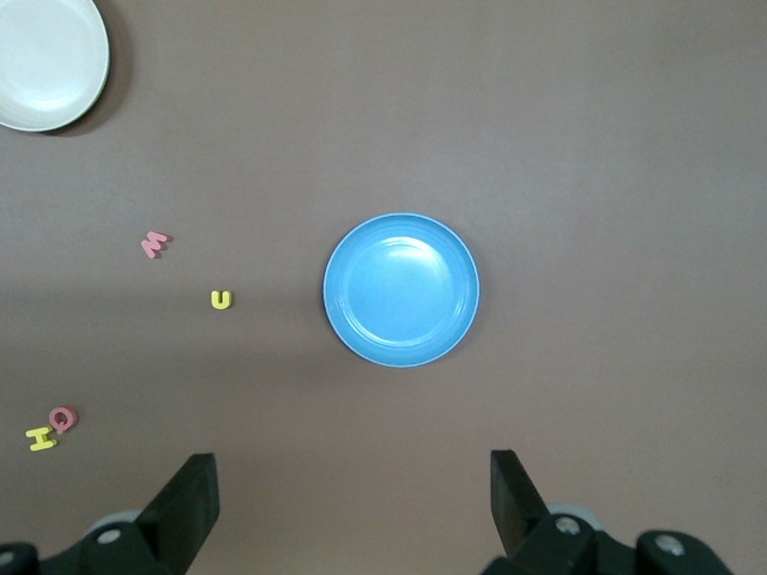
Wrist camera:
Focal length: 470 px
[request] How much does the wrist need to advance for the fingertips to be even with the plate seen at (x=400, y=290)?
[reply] 0.445 metres
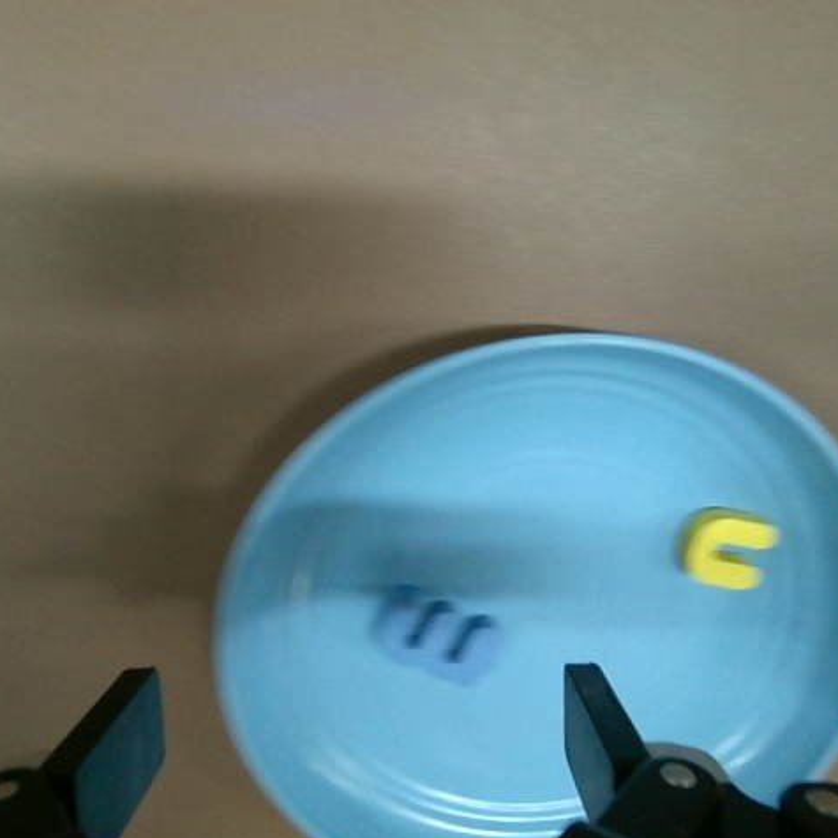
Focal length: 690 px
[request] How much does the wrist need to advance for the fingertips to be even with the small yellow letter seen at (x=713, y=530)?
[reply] 0.043 metres
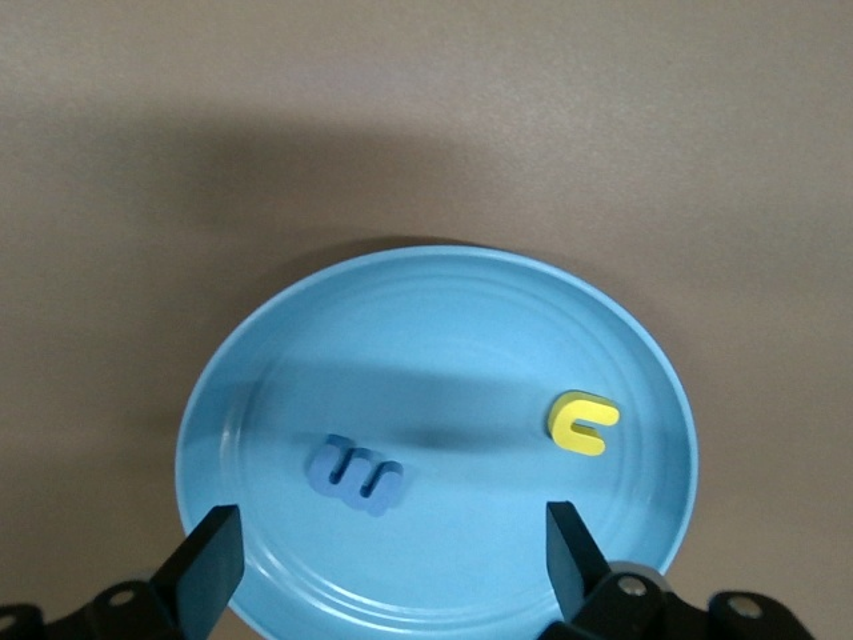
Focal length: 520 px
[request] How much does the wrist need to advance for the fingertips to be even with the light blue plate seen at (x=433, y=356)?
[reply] 0.040 metres
